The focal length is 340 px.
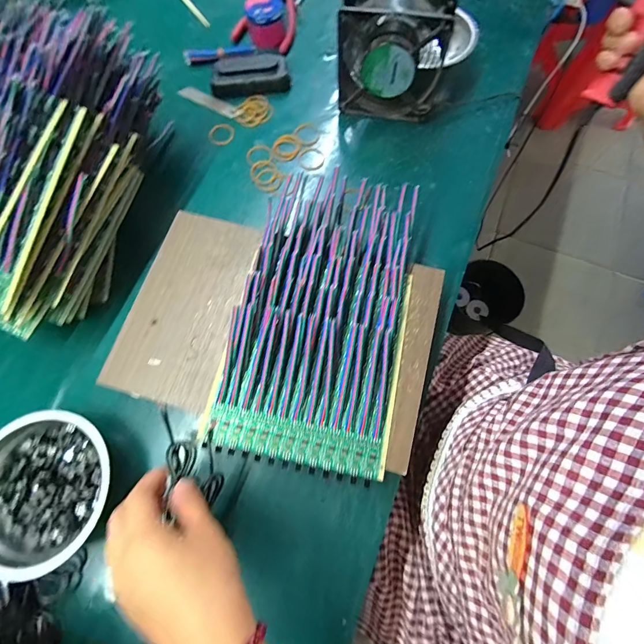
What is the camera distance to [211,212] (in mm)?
423

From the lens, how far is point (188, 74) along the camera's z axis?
1.559ft

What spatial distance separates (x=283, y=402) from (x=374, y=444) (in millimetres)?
89

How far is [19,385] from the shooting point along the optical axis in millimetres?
361

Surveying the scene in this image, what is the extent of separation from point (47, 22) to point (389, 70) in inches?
12.98

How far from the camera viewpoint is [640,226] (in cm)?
106.4

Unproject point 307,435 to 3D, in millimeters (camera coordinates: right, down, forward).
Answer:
(-13, 101, 301)

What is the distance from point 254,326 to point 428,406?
10.68 inches

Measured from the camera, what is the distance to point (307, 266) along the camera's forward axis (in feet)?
1.123

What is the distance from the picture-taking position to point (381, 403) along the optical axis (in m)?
0.305

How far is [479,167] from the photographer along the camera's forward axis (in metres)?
0.431

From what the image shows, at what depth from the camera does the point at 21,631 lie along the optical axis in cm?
27.5

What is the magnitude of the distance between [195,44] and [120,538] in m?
0.634

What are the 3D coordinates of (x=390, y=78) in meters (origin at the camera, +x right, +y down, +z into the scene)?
(0.081, -0.285, 0.398)

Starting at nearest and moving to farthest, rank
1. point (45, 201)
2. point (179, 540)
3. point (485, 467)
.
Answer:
point (179, 540) → point (485, 467) → point (45, 201)

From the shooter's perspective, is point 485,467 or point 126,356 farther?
point 126,356

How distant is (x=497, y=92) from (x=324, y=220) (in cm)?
31.6

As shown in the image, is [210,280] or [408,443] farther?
[210,280]

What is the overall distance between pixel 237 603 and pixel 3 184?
1.229ft

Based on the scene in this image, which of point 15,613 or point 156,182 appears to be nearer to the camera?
point 15,613

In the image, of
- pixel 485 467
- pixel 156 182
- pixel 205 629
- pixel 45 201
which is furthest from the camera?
pixel 156 182

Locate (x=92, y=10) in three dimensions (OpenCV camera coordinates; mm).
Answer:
(-209, -283, 308)

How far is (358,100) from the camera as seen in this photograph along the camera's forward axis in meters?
0.442
